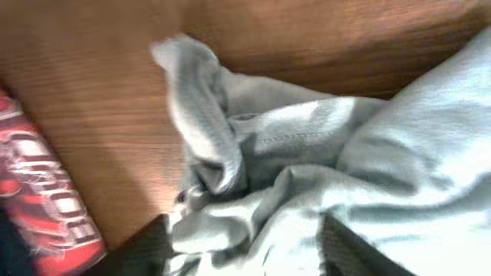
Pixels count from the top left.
**For the next grasp on the cloth at (302, 156), shift left or shift right?**
Right

**Looking at the wrist camera feed, what's the up/down separation between the cloth at (302, 156) and the gripper's pointing line? No need to be exact. Spell it out.**
Fifteen millimetres up

**In gripper-forward terms, how far away is the cloth at (302, 156) from the tips? No need to be exact. Spell it out.**
Twenty-eight millimetres

